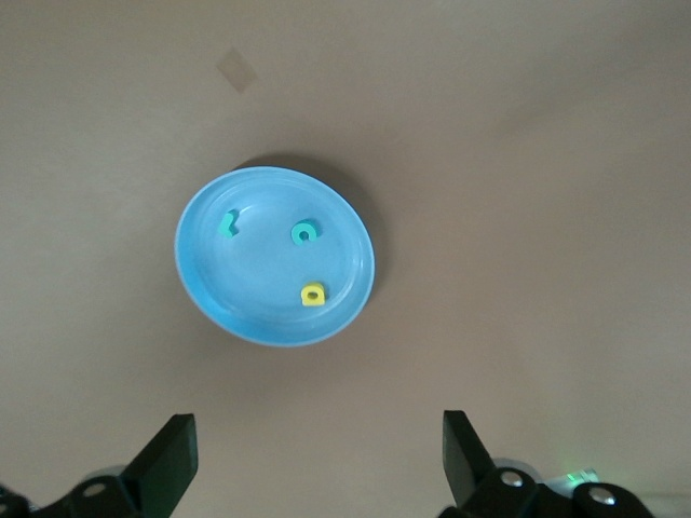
[request] Check whether the camera can see a blue plate.
[reply] yes
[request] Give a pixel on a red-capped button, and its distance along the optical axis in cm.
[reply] can't see any red-capped button
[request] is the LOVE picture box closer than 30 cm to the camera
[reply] LOVE picture box not found
